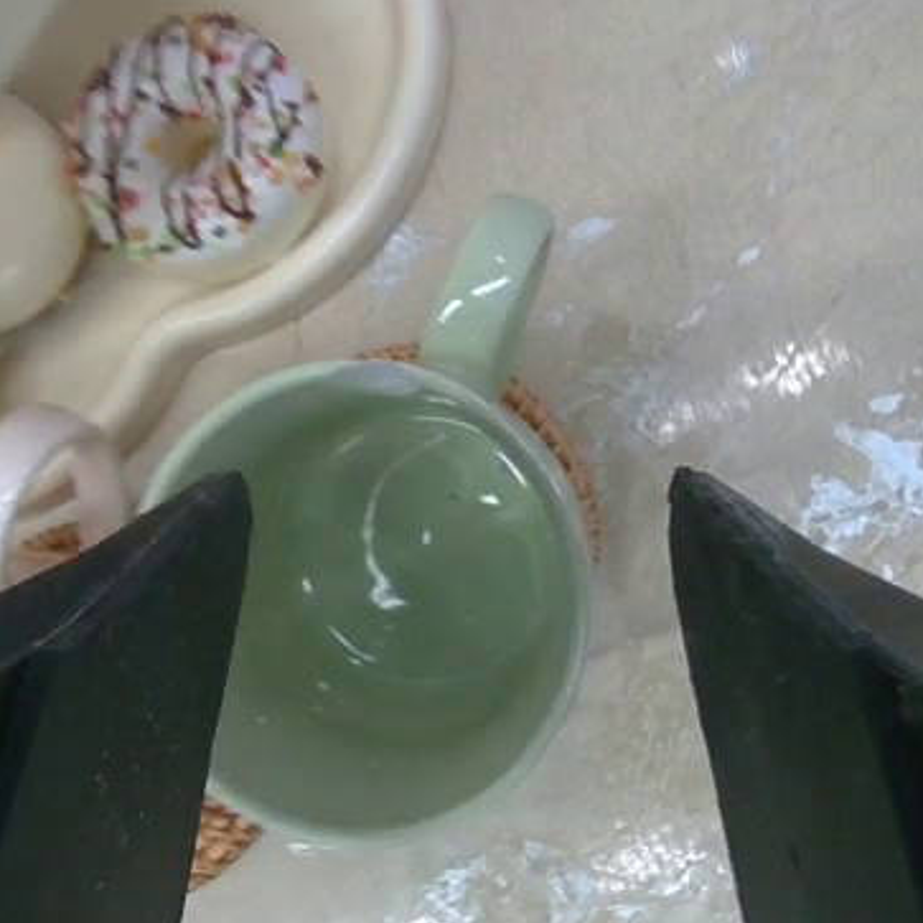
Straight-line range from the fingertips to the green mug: 117 millimeters.
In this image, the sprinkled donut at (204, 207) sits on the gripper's left.
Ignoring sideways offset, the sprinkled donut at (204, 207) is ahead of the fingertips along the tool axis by 110 millimeters.
